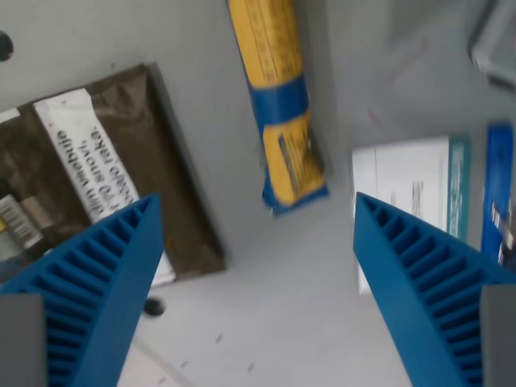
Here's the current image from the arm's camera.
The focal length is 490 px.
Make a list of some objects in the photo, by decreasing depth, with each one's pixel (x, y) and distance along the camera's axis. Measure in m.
blue plastic object: [497, 185]; 0.314 m
gray plastic object: [493, 49]; 0.273 m
yellow and blue tube: [266, 31]; 0.250 m

